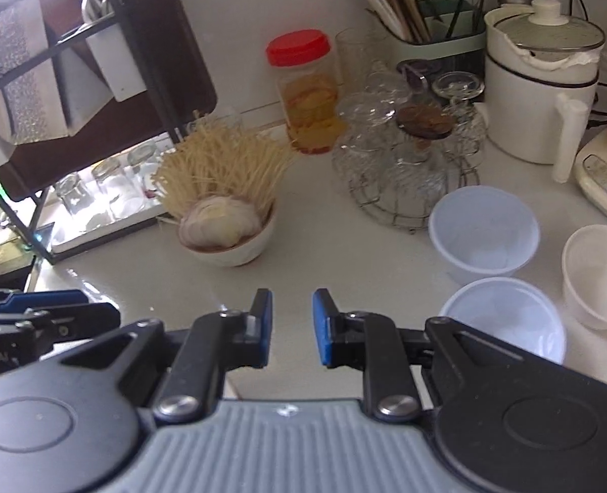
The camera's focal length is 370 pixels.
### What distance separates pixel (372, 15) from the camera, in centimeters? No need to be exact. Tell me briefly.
Pixel (372, 15) is at a depth of 49 centimeters.

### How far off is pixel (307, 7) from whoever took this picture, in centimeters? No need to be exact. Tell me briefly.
From the lens, pixel (307, 7) is about 48 centimeters away.

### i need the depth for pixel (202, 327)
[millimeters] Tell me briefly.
From the lens, pixel (202, 327) is about 88 millimeters away.

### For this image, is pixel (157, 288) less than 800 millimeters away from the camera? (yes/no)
Yes

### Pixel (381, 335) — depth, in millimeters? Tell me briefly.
Pixel (381, 335) has a depth from the camera of 89 millimeters.

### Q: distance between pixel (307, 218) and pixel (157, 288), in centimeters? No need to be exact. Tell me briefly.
The direct distance between pixel (307, 218) and pixel (157, 288) works out to 21 centimeters.

